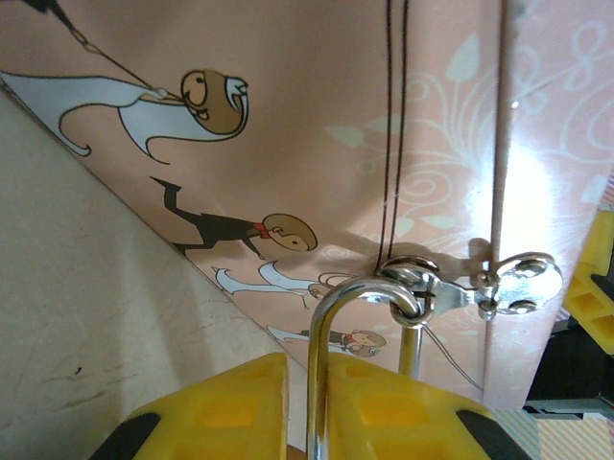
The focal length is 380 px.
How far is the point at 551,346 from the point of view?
0.217m

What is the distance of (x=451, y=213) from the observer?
0.223ft

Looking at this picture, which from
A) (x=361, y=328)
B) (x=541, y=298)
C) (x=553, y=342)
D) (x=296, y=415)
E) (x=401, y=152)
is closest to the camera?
(x=401, y=152)

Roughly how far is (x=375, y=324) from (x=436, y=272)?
0.119ft

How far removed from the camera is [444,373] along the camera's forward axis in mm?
139

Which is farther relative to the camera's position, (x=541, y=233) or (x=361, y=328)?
(x=361, y=328)

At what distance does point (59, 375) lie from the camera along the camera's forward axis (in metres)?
0.063

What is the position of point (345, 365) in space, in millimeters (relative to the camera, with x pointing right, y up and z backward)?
(10, -29, -81)

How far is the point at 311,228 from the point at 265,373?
0.032m

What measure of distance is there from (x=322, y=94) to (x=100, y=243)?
5.1 cm

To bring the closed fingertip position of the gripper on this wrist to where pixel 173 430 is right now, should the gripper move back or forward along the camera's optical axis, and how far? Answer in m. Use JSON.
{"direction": "back", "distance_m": 0.034}

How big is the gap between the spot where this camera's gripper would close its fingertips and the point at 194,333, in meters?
0.030

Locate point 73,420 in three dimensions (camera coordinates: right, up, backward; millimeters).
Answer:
(-40, -33, -65)

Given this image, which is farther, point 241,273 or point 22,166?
point 241,273

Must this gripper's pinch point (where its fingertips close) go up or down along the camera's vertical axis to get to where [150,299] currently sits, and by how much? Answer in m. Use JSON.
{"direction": "up", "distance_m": 0.020}

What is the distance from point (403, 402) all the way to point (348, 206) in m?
0.038

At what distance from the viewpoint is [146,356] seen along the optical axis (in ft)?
0.266

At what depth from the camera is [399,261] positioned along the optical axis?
0.082 m

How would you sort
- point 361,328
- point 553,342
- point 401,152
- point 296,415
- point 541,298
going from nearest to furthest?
point 401,152 < point 541,298 < point 361,328 < point 296,415 < point 553,342

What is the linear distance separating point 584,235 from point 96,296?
9.2 centimetres

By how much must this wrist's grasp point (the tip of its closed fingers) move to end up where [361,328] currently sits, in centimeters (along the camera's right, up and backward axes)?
(1.8, 0.5, -2.4)

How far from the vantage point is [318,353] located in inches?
3.25

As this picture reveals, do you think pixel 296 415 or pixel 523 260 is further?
pixel 296 415

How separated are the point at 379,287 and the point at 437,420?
1.04 inches

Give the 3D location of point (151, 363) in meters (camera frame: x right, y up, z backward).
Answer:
(-0.033, -0.029, -0.082)

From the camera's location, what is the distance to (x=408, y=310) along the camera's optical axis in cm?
8.2

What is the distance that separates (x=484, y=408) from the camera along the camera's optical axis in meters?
0.064
